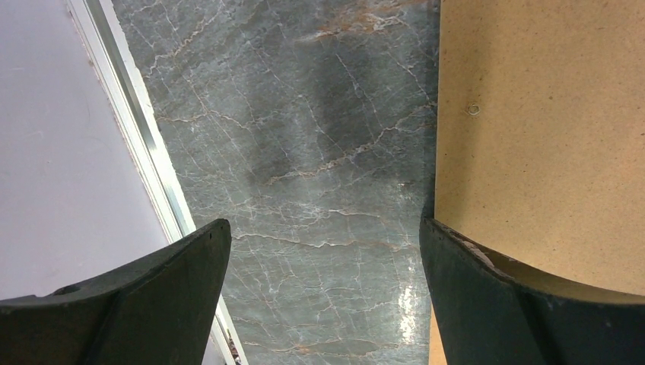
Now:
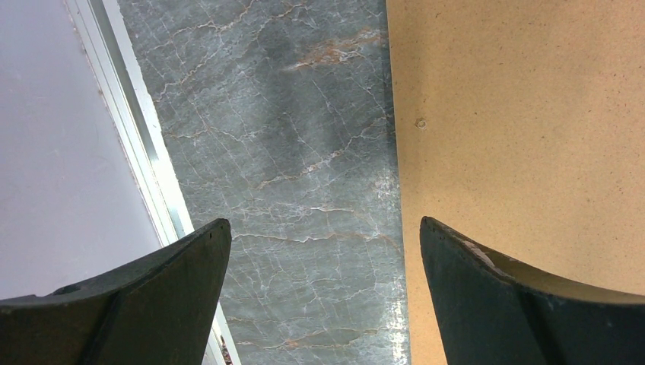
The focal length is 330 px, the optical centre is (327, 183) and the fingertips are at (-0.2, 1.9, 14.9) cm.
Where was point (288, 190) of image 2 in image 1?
[302, 188]
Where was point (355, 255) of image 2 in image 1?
[379, 265]
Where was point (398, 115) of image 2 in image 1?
[443, 97]
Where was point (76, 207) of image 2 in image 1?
[66, 195]
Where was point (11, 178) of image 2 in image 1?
out of view
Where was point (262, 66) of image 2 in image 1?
[272, 35]
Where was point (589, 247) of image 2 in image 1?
out of view
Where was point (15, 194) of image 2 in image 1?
out of view
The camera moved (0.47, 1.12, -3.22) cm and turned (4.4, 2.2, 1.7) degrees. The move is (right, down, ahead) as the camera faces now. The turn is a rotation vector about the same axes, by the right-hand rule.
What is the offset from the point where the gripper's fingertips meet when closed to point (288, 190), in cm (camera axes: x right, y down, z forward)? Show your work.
Match in image 1: (302, 188)
Lens distortion: small
With the camera's turn undone = (302, 188) rotated by (-4.4, -2.2, -1.7) degrees = (290, 214)
Disparity in y = 214 − 190 = 24 px
Pixels from centre = 214 − 183 = 31 px
Depth = (focal length × move down − pixels from centre × move ahead) ÷ disparity = (330 × 1.12 − 31 × (-3.22)) ÷ 24 = (369.6 − (-99.82)) ÷ 24 = 469.42 ÷ 24 = 19.6 cm
Right of the camera = (x − centre x) × depth ÷ focal length = (288 − 327) × 19.6 ÷ 330 = -2.3 cm
Down from the camera = (y − centre y) × depth ÷ focal length = (190 − 183) × 19.6 ÷ 330 = 0.4 cm
Offset = (right, down, depth) − fingertips = (-2.3, 0.4, 19.6) − (-0.2, 1.9, 14.9) = (-2.1, -1.5, 4.7) cm
Is that point where the fingertips would close? no
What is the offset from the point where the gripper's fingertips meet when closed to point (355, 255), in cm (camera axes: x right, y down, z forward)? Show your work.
Match in image 1: (379, 265)
Lens distortion: small
With the camera's turn undone = (379, 265) rotated by (-4.4, -2.2, -1.7) degrees = (370, 291)
Disparity in y = 291 − 255 = 36 px
Pixels from centre = 291 − 183 = 108 px
Depth = (focal length × move down − pixels from centre × move ahead) ÷ disparity = (330 × 1.12 − 108 × (-3.22)) ÷ 36 = (369.6 − (-347.76)) ÷ 36 = 717.36 ÷ 36 = 19.9 cm
Right of the camera = (x − centre x) × depth ÷ focal length = (355 − 327) × 19.9 ÷ 330 = 1.7 cm
Down from the camera = (y − centre y) × depth ÷ focal length = (255 − 183) × 19.9 ÷ 330 = 4.3 cm
Offset = (right, down, depth) − fingertips = (1.7, 4.3, 19.9) − (-0.2, 1.9, 14.9) = (1.9, 2.4, 5.0) cm
Is that point where the fingertips would close? no
